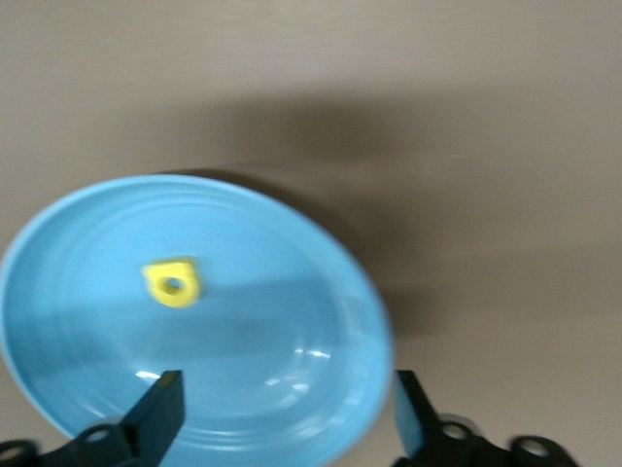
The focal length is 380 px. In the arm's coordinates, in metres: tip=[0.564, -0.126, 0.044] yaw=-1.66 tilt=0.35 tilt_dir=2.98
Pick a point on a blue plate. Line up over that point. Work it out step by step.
Blue plate: at (282, 347)
Where the gripper would land: (296, 318)
Offset right in the image ≈ -0.008 m
Offset up in the image ≈ -0.020 m
Image right, in the arm's axes = (cos(yaw), sin(yaw)) = (cos(-1.66), sin(-1.66)) = (-0.089, -0.996)
Image up, in the arm's axes = (-sin(yaw), cos(yaw)) = (0.996, -0.089)
Move = offset right × image right + offset up × image up = -0.008 × (-0.089, -0.996) + (-0.020) × (0.996, -0.089) = (-0.019, 0.010) m
Goal = tip + move = (0.564, -0.126) + (-0.019, 0.010) = (0.545, -0.116) m
Length of the move = √((-0.019)² + 0.010²) = 0.021 m
Lined up before moving (within 0.02 m)? 0.021 ≥ 0.02, so no
